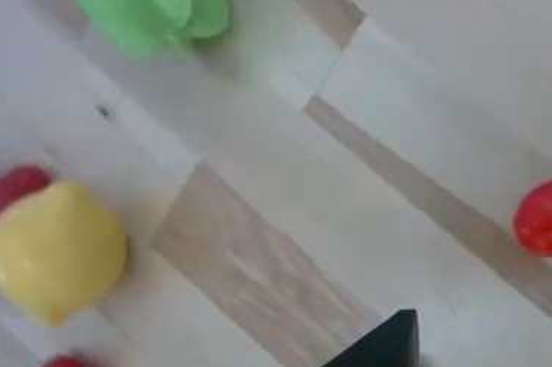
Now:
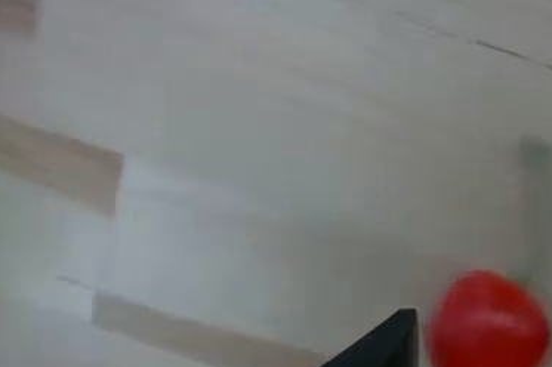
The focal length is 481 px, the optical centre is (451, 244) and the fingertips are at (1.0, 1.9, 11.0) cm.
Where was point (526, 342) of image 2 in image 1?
out of view
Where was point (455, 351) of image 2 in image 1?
[529, 221]
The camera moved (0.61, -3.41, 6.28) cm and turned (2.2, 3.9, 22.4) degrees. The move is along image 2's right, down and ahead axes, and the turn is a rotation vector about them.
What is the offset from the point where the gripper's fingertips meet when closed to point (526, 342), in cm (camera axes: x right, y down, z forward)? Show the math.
Same point in image 1: out of view, so can't triangulate
Depth: about 10.0 cm
Right of the camera = (x - centre x) * depth / focal length = (526 - 451) * 10.0 / 481 = 1.6 cm
Down from the camera = (y - centre y) * depth / focal length = (342 - 244) * 10.0 / 481 = 2.0 cm
Offset = (right, down, depth) - fingertips = (1.6, 2.0, 10.0) - (1.0, 1.9, 11.0) = (0.6, 0.1, -1.0) cm
Is that point where the fingertips would close? yes
